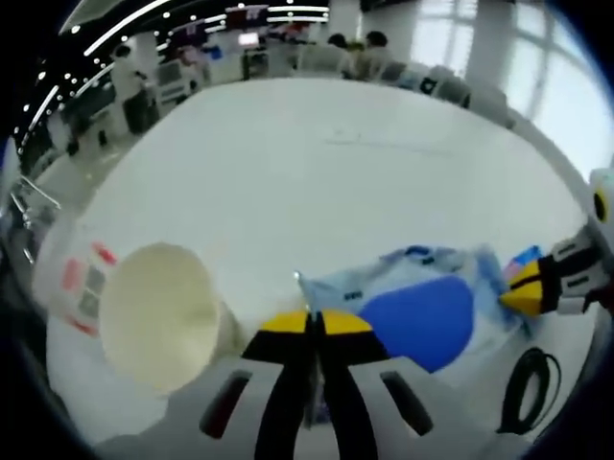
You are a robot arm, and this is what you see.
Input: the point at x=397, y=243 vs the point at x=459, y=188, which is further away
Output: the point at x=459, y=188
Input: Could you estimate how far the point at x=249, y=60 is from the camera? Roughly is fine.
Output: 2.78 m
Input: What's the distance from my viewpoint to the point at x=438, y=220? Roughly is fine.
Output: 0.20 m
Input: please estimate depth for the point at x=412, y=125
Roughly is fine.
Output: 0.39 m
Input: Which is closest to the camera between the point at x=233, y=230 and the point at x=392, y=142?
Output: the point at x=233, y=230
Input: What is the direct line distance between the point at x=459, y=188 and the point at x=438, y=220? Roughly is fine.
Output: 0.10 m
